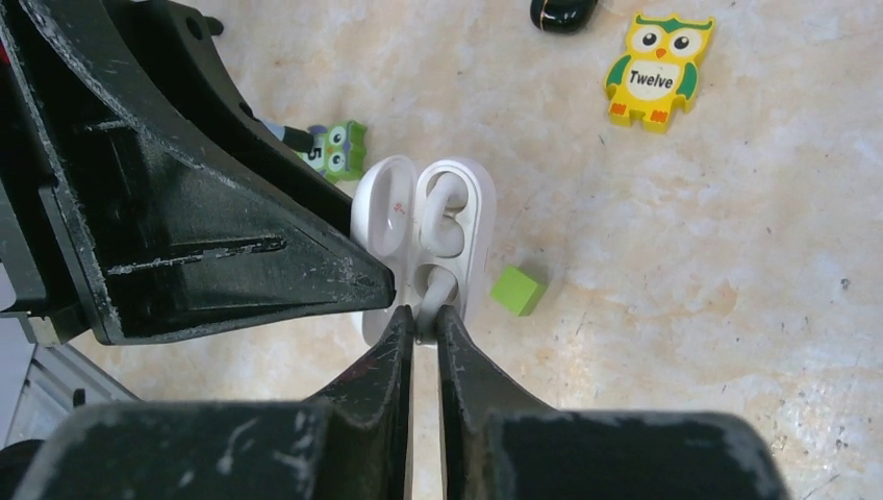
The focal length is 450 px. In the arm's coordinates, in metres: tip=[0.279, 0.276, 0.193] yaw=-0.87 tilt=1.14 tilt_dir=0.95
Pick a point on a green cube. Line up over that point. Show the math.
Green cube: at (516, 291)
Where the gripper would land: (553, 332)
Offset right in the image ≈ -0.016 m
Offset up in the image ≈ 0.026 m
Image right, in the arm's axes = (cos(yaw), sin(yaw)) = (cos(-0.87), sin(-0.87)) = (0.645, -0.764)
Image up, in the arm's axes = (-sin(yaw), cos(yaw)) = (0.764, 0.645)
Move = offset right × image right + offset up × image up = -0.016 × (0.645, -0.764) + 0.026 × (0.764, 0.645) = (0.010, 0.029) m
Target = tip + move = (0.279, 0.276) + (0.010, 0.029) = (0.289, 0.305) m
Length of the move = √(0.010² + 0.029²) = 0.031 m
Lined up to begin with (within 0.02 m)? 0.031 ≥ 0.02, so no
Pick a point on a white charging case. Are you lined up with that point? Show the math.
White charging case: at (390, 197)
Where the gripper would land: (553, 332)
Offset right in the image ≈ -0.004 m
Offset up in the image ≈ 0.034 m
Image right, in the arm's axes = (cos(yaw), sin(yaw)) = (cos(-0.87), sin(-0.87)) = (0.645, -0.764)
Image up, in the arm's axes = (-sin(yaw), cos(yaw)) = (0.764, 0.645)
Move = offset right × image right + offset up × image up = -0.004 × (0.645, -0.764) + 0.034 × (0.764, 0.645) = (0.023, 0.025) m
Target = tip + move = (0.279, 0.276) + (0.023, 0.025) = (0.302, 0.301) m
Length of the move = √(0.023² + 0.025²) = 0.034 m
Lined up (within 0.02 m)? 0.034 ≥ 0.02, so no
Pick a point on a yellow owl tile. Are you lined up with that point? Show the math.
Yellow owl tile: at (651, 80)
Where the gripper would land: (553, 332)
Offset right in the image ≈ 0.074 m
Offset up in the image ≈ 0.152 m
Image right, in the arm's axes = (cos(yaw), sin(yaw)) = (cos(-0.87), sin(-0.87)) = (0.645, -0.764)
Image up, in the arm's axes = (-sin(yaw), cos(yaw)) = (0.764, 0.645)
Move = offset right × image right + offset up × image up = 0.074 × (0.645, -0.764) + 0.152 × (0.764, 0.645) = (0.164, 0.042) m
Target = tip + move = (0.279, 0.276) + (0.164, 0.042) = (0.443, 0.318) m
Length of the move = √(0.164² + 0.042²) = 0.169 m
Lined up (within 0.02 m)? 0.169 ≥ 0.02, so no
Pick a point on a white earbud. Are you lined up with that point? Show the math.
White earbud: at (443, 240)
Where the gripper would land: (553, 332)
Offset right in the image ≈ 0.009 m (measured parallel to the ground, though from here the point appears left of the landing spot)
Offset up in the image ≈ 0.022 m
Image right, in the arm's axes = (cos(yaw), sin(yaw)) = (cos(-0.87), sin(-0.87)) = (0.645, -0.764)
Image up, in the arm's axes = (-sin(yaw), cos(yaw)) = (0.764, 0.645)
Move = offset right × image right + offset up × image up = 0.009 × (0.645, -0.764) + 0.022 × (0.764, 0.645) = (0.023, 0.007) m
Target = tip + move = (0.279, 0.276) + (0.023, 0.007) = (0.302, 0.283) m
Length of the move = √(0.023² + 0.007²) = 0.024 m
Lined up (within 0.02 m)? 0.024 ≥ 0.02, so no
